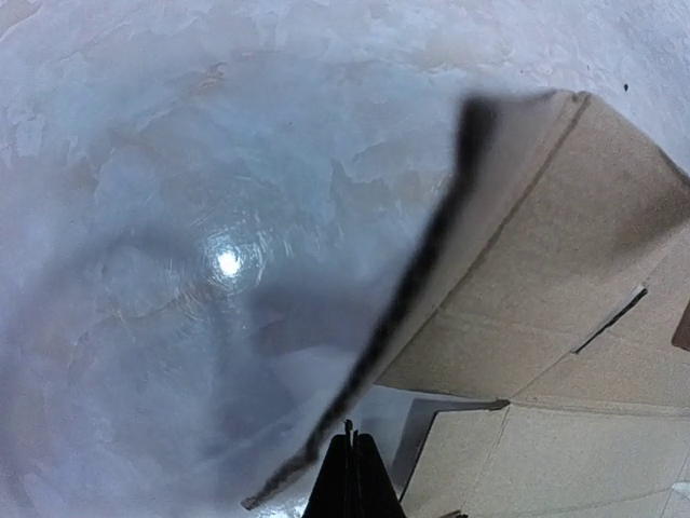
**Question:** I want to know how far the spot at (400, 206) is from the camera. Give it in cm.
**Answer:** approx. 12.6 cm

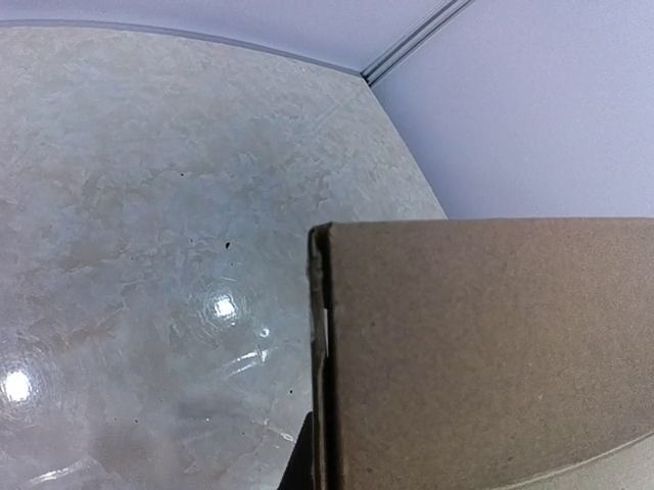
**Question:** I want to know how far the spot at (580, 76) is from the camera. Give it in cm.
**Answer:** approx. 48.1 cm

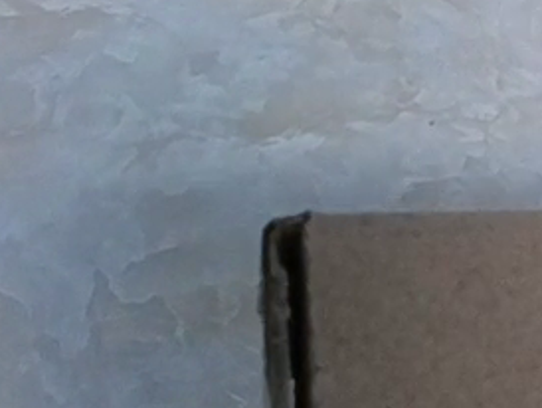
**Question:** I want to know how far the spot at (388, 335) is from the camera. Give it in cm.
**Answer:** approx. 5.9 cm

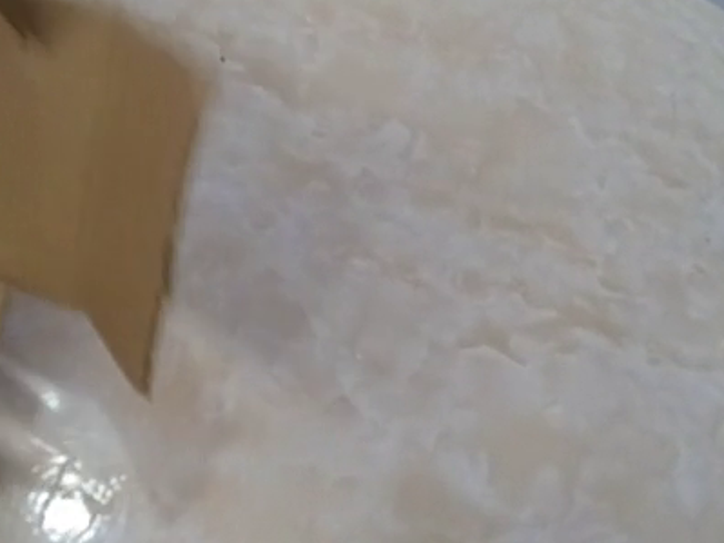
**Question:** I want to know how far the spot at (64, 489) is from the camera. Give it in cm.
**Answer:** approx. 29.3 cm

